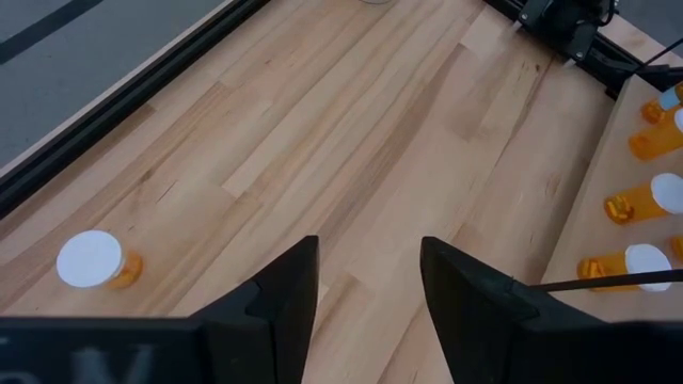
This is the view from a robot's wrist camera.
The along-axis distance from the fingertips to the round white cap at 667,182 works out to 26.0 cm.
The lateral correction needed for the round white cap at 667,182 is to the right.
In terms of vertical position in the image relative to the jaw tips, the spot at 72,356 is further down.
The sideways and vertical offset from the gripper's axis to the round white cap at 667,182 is 34.2 cm to the right and 5.9 cm down.
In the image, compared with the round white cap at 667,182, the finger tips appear lower.
